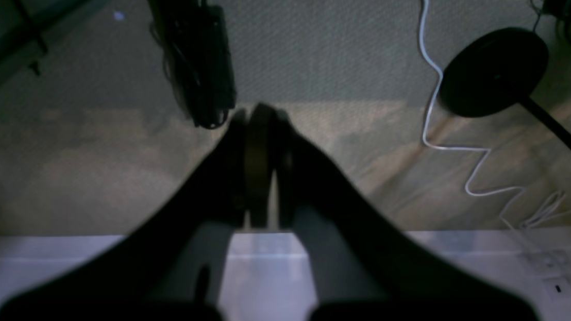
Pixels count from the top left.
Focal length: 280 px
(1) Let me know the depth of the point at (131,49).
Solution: 9.3 inches.
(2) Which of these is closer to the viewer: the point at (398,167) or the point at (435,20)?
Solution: The point at (435,20).
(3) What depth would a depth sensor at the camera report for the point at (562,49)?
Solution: 11.1 inches.
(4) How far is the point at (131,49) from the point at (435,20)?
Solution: 10.6 inches.
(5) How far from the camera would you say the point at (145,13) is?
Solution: 8.5 inches.
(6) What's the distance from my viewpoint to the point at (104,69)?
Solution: 9.7 inches.
